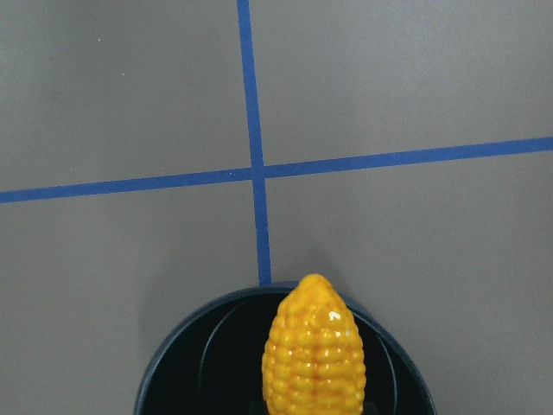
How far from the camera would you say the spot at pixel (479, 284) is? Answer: 293mm
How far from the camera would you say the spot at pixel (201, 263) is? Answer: 322mm
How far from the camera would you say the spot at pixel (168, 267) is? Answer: 325mm
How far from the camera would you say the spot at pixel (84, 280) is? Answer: 334mm
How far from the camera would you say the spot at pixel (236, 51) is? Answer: 330mm
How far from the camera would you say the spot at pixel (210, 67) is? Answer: 332mm
